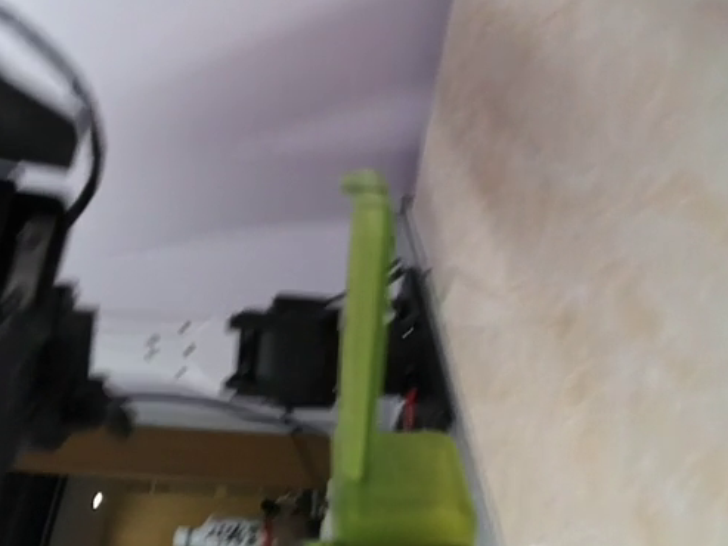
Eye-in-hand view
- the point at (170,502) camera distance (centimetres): 633.9
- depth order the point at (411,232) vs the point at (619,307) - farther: point at (411,232)
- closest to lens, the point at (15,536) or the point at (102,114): point at (102,114)
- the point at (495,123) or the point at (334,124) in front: point at (495,123)
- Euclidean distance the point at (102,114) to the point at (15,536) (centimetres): 558.9
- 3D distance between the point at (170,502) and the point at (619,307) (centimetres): 661.0
